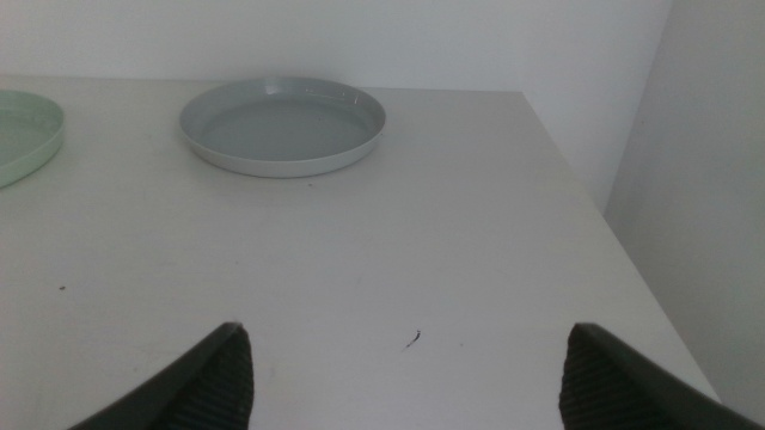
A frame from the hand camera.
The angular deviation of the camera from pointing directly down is 55°.
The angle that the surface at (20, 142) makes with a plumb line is 89°.
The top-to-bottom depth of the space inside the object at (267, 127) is 1.8 centimetres.
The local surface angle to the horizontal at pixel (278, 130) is 1°.
